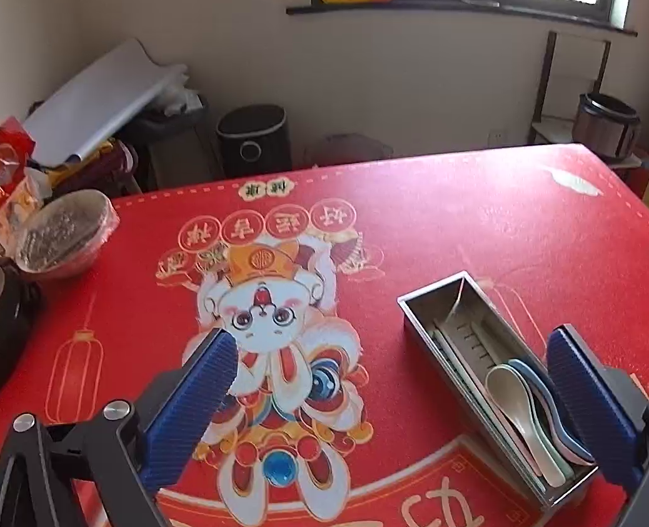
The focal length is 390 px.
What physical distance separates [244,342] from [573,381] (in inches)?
16.01

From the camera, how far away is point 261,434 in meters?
0.373

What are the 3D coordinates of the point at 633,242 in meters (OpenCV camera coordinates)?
(0.510, -0.021, 0.493)

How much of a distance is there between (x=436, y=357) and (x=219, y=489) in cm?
26.3

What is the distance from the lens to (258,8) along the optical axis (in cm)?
105.0

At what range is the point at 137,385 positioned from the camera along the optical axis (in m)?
0.417

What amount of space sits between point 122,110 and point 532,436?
1.092 m

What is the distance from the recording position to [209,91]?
123.0cm

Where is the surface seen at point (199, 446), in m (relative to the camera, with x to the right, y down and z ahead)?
(-0.139, 0.195, 0.364)

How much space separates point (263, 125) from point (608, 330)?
1.085 metres

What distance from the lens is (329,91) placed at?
1.281 m

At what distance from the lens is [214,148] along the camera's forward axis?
1.324 metres

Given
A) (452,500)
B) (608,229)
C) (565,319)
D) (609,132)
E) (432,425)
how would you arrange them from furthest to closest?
(609,132)
(608,229)
(565,319)
(432,425)
(452,500)

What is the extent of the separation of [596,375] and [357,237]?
49.0 centimetres

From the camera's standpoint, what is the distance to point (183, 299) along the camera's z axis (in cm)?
50.8

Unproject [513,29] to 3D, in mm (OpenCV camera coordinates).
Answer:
(694, -886, 1132)

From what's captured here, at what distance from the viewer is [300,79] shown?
1237 mm

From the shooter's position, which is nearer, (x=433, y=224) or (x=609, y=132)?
(x=433, y=224)

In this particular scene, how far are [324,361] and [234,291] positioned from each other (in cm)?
16.4

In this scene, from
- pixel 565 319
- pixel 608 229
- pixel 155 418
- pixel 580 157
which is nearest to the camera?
pixel 155 418

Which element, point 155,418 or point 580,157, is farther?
point 580,157

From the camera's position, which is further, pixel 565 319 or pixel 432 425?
pixel 565 319

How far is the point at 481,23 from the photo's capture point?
1.119 metres
